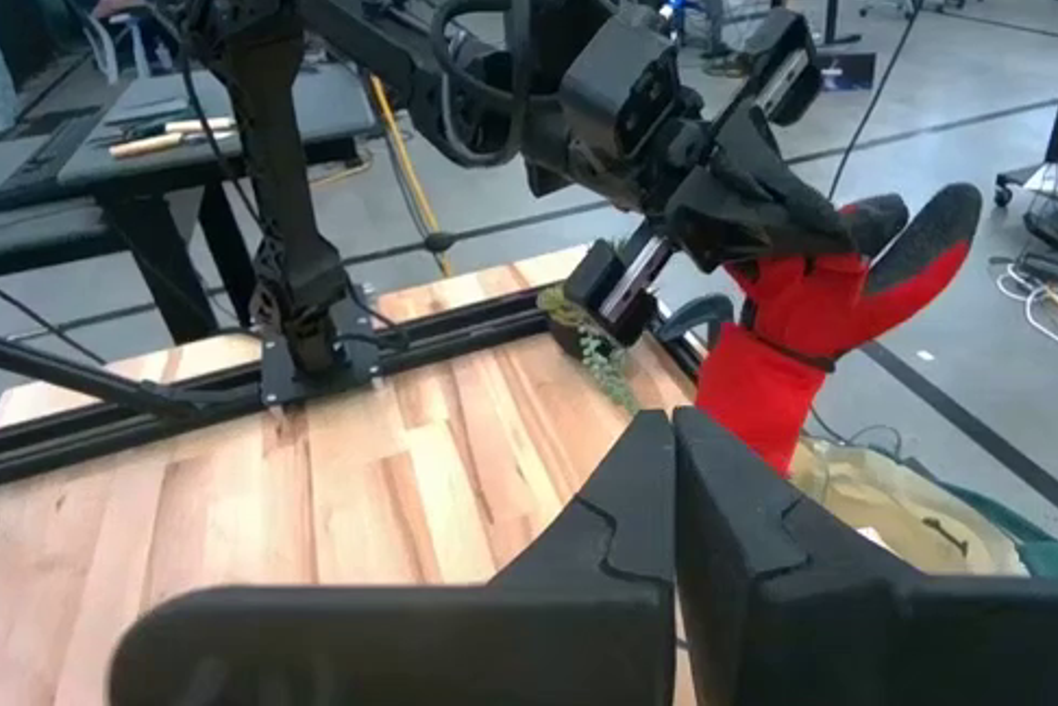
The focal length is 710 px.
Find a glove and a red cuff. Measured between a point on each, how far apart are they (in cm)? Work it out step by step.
Glove: pixel (828, 301), depth: about 34.5 cm
Red cuff: pixel (760, 388), depth: about 37.6 cm
Difference in the image plane: about 5.3 cm
Depth difference = 37.6 - 34.5 = 3.1 cm
Distance = sqrt(difference in the image plane^2 + depth difference^2) = sqrt(5.3^2 + 3.1^2) = 6.1 cm
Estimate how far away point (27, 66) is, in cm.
477.1
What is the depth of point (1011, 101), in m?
3.929
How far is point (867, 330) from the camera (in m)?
0.353
